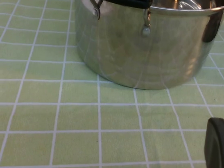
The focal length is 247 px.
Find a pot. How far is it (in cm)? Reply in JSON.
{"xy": [151, 41], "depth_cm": 28.0}
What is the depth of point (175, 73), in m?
0.330
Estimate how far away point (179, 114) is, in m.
0.323
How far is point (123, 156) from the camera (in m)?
0.266
